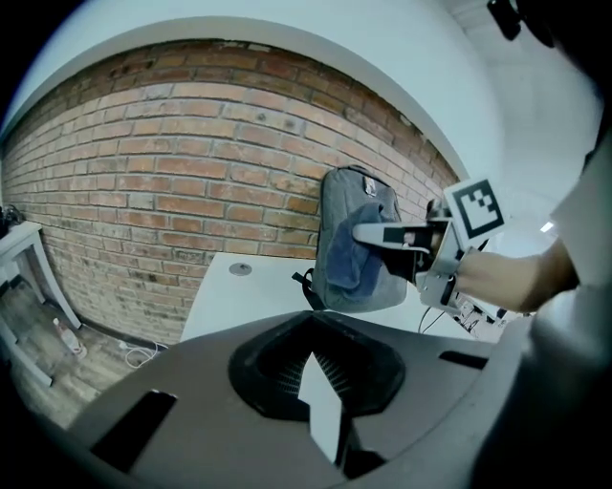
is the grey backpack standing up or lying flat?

it's standing upright, leaning against the wall.

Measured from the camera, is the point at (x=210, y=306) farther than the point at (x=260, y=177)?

no

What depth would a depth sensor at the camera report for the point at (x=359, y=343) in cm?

around 6.2 centimeters

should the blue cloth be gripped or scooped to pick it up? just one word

gripped

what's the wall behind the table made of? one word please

brick

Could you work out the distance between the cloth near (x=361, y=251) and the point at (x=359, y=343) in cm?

around 15.5 centimeters

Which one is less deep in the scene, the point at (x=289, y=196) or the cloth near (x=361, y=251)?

the cloth near (x=361, y=251)

